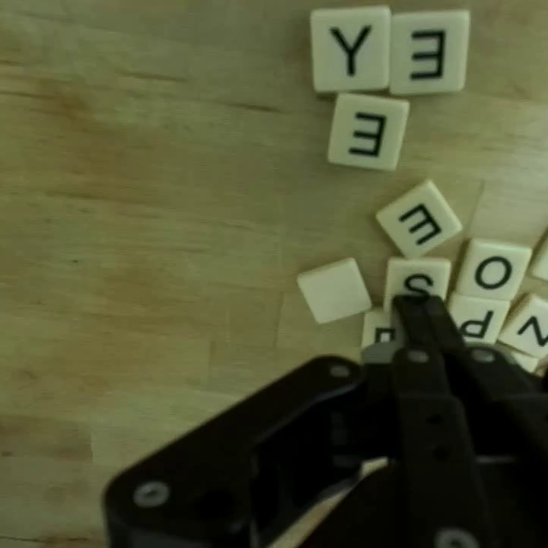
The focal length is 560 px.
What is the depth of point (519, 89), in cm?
14.3
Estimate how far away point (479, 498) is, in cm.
7.5
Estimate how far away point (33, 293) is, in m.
0.18
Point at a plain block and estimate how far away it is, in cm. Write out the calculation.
Pixel: (331, 284)
Edges: (307, 301), (363, 282)
Span in pixels = sqrt((363 - 307)^2 + (301 - 282)^2) = 59 px
Real span ≈ 1.8 cm
Distance from the camera = focal length * real span / span in pixels = 560 * 1.8 / 59 = 17.1 cm
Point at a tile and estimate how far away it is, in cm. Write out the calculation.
Pixel: (368, 116)
Edges: (332, 126), (403, 137)
Span in pixels = sqrt((403 - 332)^2 + (137 - 126)^2) = 72 px
Real span ≈ 1.9 cm
Distance from the camera = focal length * real span / span in pixels = 560 * 1.9 / 72 = 14.8 cm
